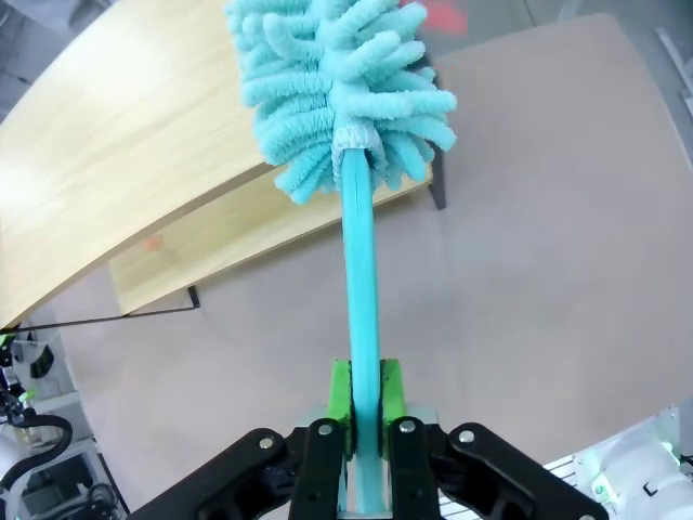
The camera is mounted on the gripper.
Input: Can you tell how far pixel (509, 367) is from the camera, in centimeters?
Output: About 47.3 centimeters.
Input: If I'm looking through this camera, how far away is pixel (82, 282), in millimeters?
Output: About 659 millimeters.
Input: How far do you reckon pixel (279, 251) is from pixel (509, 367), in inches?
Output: About 13.9 inches.
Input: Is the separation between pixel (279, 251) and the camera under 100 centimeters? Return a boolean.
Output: True
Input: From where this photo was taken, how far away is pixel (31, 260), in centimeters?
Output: About 23.7 centimeters.
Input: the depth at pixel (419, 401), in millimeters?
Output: About 503 millimeters.
